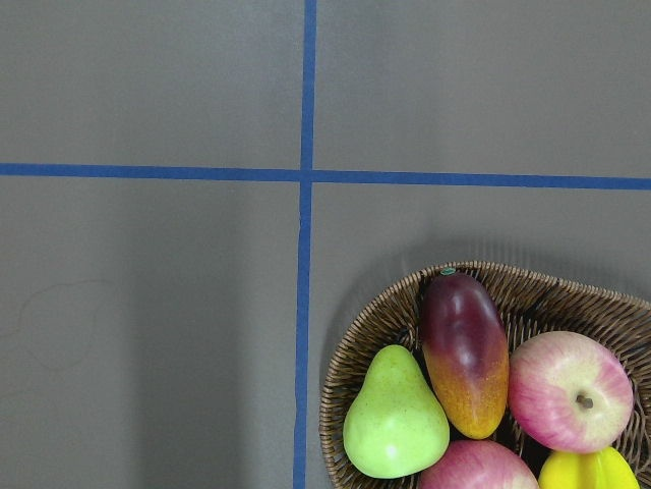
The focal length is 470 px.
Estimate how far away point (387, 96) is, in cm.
39.6
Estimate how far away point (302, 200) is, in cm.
39.2
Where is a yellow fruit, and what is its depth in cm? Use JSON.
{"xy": [590, 471], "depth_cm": 31.6}
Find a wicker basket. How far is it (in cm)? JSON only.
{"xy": [371, 331], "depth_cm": 36.4}
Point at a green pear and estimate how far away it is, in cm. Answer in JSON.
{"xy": [395, 423], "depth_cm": 31.8}
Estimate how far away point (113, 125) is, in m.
0.388
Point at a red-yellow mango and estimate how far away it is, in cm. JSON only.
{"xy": [465, 351], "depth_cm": 31.5}
